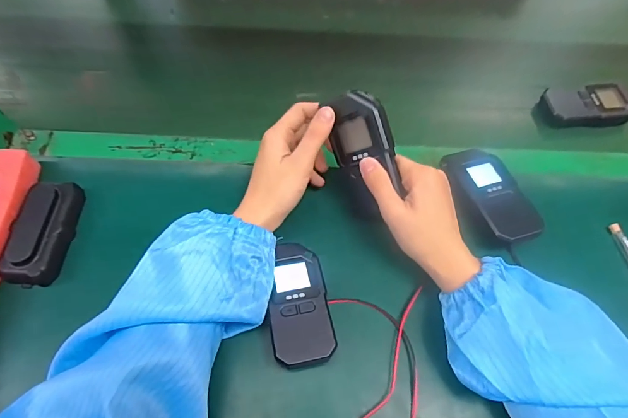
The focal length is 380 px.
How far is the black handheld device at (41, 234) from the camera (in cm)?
38.0
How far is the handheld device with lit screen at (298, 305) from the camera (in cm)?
35.1
